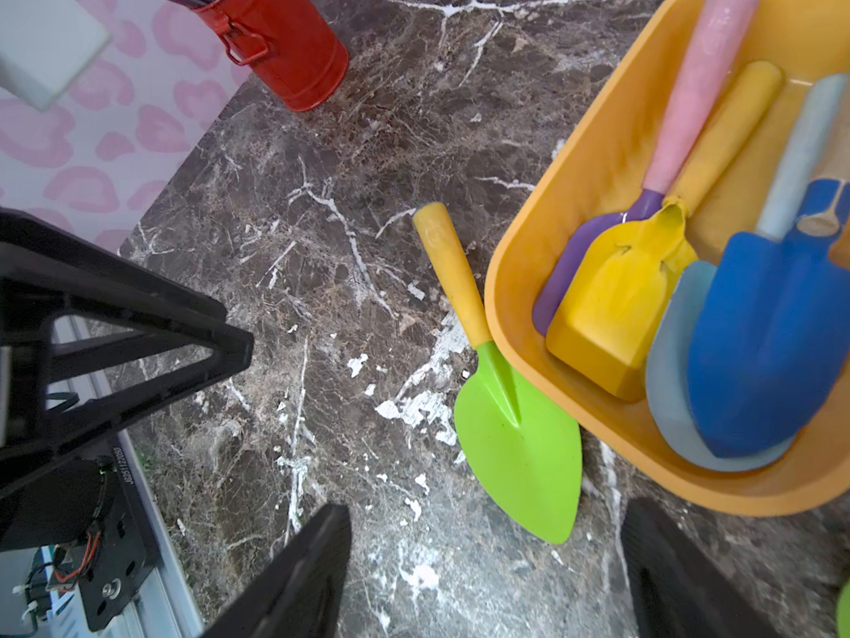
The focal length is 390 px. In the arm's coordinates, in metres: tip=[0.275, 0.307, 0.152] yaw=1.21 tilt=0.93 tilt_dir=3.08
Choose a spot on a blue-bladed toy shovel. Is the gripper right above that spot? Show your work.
Blue-bladed toy shovel: pixel (777, 329)
Where the gripper would land: (570, 506)
Error right in the image ≈ 0.103 m
Error up in the image ≈ 0.070 m
Image right, in the arm's axes = (cos(yaw), sin(yaw)) = (cos(1.21), sin(1.21)) = (0.353, 0.936)
Image up, in the arm's axes = (-sin(yaw), cos(yaw)) = (-0.936, 0.353)
Move = error right · image right + error up · image up = 0.103 · (0.353, 0.936) + 0.070 · (-0.936, 0.353) = (-0.029, 0.121) m
New position = tip + move = (0.275, 0.307) + (-0.029, 0.121) = (0.246, 0.428) m
Length of the move = √((-0.029)² + 0.121²) = 0.124 m
Lined up (within 0.02 m)? 0.124 ≥ 0.02, so no
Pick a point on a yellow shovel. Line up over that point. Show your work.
Yellow shovel: pixel (639, 257)
Where the gripper would land: (570, 506)
Error right in the image ≈ 0.052 m
Error up in the image ≈ 0.117 m
Image right, in the arm's axes = (cos(yaw), sin(yaw)) = (cos(1.21), sin(1.21)) = (0.353, 0.936)
Image up, in the arm's axes = (-sin(yaw), cos(yaw)) = (-0.936, 0.353)
Move = error right · image right + error up · image up = 0.052 · (0.353, 0.936) + 0.117 · (-0.936, 0.353) = (-0.091, 0.090) m
New position = tip + move = (0.275, 0.307) + (-0.091, 0.090) = (0.184, 0.397) m
Length of the move = √((-0.091)² + 0.090²) = 0.128 m
Lined up to begin with (within 0.02 m)? 0.128 ≥ 0.02, so no
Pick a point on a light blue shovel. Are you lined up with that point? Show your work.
Light blue shovel: pixel (666, 367)
Where the gripper would land: (570, 506)
Error right in the image ≈ 0.055 m
Error up in the image ≈ 0.056 m
Image right, in the arm's axes = (cos(yaw), sin(yaw)) = (cos(1.21), sin(1.21)) = (0.353, 0.936)
Image up, in the arm's axes = (-sin(yaw), cos(yaw)) = (-0.936, 0.353)
Move = error right · image right + error up · image up = 0.055 · (0.353, 0.936) + 0.056 · (-0.936, 0.353) = (-0.033, 0.071) m
New position = tip + move = (0.275, 0.307) + (-0.033, 0.071) = (0.242, 0.378) m
Length of the move = √((-0.033)² + 0.071²) = 0.078 m
Lined up (within 0.02 m)? 0.078 ≥ 0.02, so no
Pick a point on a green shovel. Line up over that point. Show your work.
Green shovel: pixel (520, 437)
Where the gripper would land: (570, 506)
Error right in the image ≈ -0.028 m
Error up in the image ≈ 0.034 m
Image right, in the arm's axes = (cos(yaw), sin(yaw)) = (cos(1.21), sin(1.21)) = (0.353, 0.936)
Image up, in the arm's axes = (-sin(yaw), cos(yaw)) = (-0.936, 0.353)
Move = error right · image right + error up · image up = -0.028 · (0.353, 0.936) + 0.034 · (-0.936, 0.353) = (-0.042, -0.014) m
New position = tip + move = (0.275, 0.307) + (-0.042, -0.014) = (0.233, 0.293) m
Length of the move = √((-0.042)² + (-0.014)²) = 0.044 m
Lined up to begin with (within 0.02 m)? 0.044 ≥ 0.02, so no
